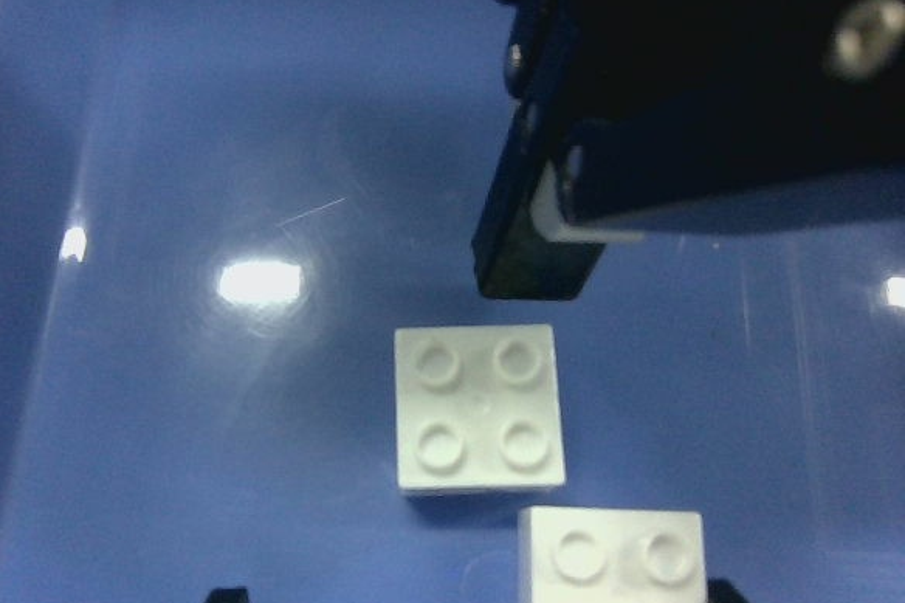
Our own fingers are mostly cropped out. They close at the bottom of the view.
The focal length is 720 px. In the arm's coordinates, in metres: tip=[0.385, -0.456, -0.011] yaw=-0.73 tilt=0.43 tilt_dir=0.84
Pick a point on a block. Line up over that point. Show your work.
Block: at (476, 388)
Spot straight below the gripper: (465, 600)
Error right in the image ≈ 0.003 m
Error up in the image ≈ 0.040 m
Image right, in the arm's axes = (cos(yaw), sin(yaw)) = (cos(-0.73), sin(-0.73)) = (0.745, -0.667)
Image up, in the arm's axes = (-sin(yaw), cos(yaw)) = (0.667, 0.745)
Move = error right × image right + error up × image up = 0.003 × (0.745, -0.667) + 0.040 × (0.667, 0.745) = (0.029, 0.028) m
New position = tip + move = (0.385, -0.456) + (0.029, 0.028) = (0.414, -0.428) m
Distance to move = √(0.029² + 0.028²) = 0.040 m
Lined up before the move (within 0.02 m)? 0.040 ≥ 0.02, so no
